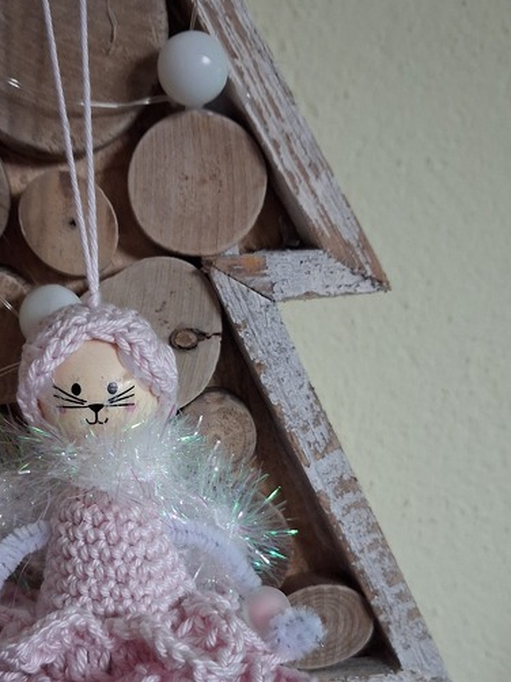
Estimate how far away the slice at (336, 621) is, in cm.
27.6
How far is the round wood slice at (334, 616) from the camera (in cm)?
27.6
